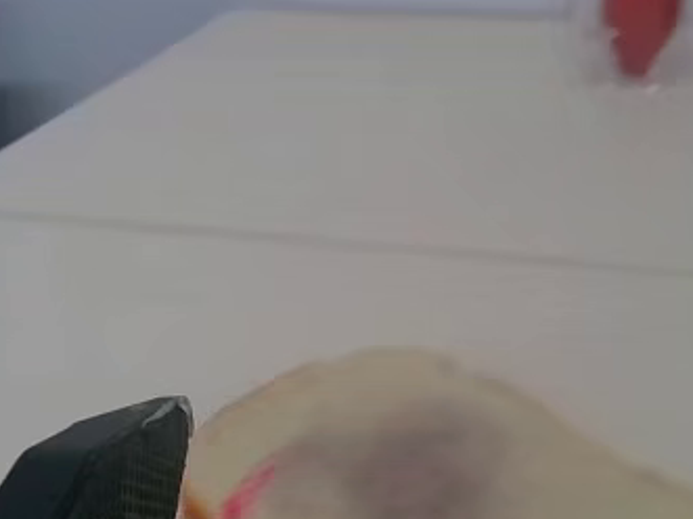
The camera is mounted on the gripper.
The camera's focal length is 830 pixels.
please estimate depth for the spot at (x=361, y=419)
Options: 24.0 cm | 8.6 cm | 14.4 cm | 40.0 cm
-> 24.0 cm
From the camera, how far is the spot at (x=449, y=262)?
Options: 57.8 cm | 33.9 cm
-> 33.9 cm
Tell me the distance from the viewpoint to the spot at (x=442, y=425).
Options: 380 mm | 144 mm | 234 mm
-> 234 mm
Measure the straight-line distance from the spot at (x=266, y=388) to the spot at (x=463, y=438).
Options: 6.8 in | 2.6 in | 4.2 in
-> 2.6 in
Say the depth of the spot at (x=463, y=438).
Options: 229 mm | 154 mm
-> 229 mm
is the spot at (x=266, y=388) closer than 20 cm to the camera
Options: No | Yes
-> No
